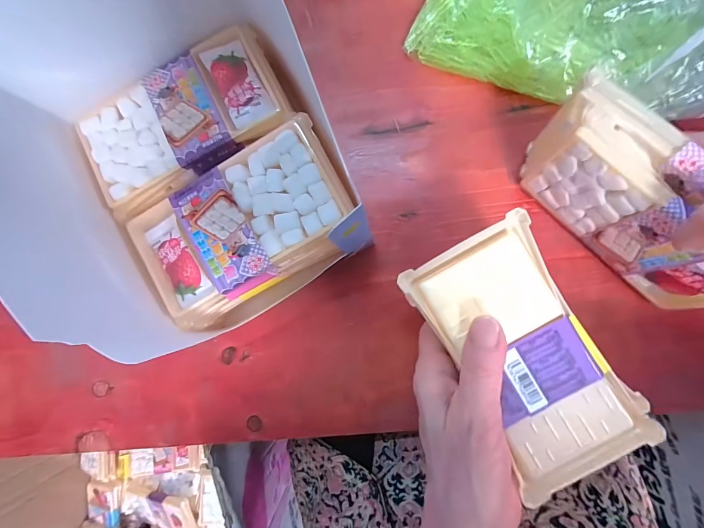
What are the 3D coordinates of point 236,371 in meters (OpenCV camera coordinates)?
(-0.091, 0.085, 0.266)

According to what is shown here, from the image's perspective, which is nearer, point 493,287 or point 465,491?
point 465,491

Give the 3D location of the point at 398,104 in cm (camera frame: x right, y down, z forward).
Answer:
(3.8, -12.8, 27.0)

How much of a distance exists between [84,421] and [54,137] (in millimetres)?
225

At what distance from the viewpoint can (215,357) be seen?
0.877 ft

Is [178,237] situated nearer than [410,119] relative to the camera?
Yes

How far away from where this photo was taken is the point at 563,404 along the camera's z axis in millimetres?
180

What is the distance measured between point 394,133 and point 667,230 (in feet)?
0.603

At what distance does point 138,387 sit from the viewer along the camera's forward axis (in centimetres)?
27.8

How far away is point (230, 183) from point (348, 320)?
127mm

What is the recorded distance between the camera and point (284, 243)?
202mm

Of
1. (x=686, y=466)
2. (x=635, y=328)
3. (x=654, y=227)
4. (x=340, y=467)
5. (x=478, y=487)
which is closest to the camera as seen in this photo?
(x=478, y=487)

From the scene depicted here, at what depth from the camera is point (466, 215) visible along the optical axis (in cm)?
26.1

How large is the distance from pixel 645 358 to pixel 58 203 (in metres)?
0.391

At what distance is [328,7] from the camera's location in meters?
0.285

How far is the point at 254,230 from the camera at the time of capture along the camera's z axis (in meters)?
0.201

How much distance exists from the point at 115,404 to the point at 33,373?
0.078 m

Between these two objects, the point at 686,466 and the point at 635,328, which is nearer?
the point at 635,328

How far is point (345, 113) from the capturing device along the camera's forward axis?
0.268 m

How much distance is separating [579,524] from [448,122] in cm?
31.0

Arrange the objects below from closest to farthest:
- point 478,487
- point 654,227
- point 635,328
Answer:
point 478,487 → point 654,227 → point 635,328

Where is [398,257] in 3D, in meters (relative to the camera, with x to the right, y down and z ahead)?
(0.036, -0.005, 0.261)

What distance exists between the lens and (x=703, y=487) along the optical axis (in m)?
0.573
